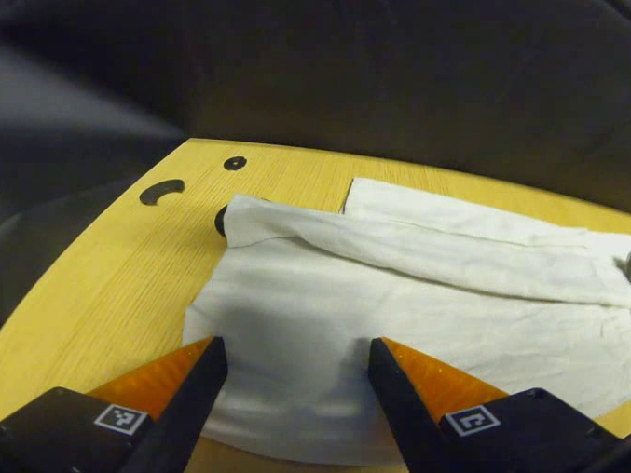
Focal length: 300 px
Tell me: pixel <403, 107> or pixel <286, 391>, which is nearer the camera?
pixel <286, 391>

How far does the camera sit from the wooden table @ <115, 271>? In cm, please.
19.1

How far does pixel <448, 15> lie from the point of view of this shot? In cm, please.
12.8

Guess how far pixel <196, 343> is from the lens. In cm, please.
14.0

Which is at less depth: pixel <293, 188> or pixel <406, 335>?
pixel <406, 335>

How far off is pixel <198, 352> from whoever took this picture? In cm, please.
12.7

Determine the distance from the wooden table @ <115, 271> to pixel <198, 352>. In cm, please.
12.1

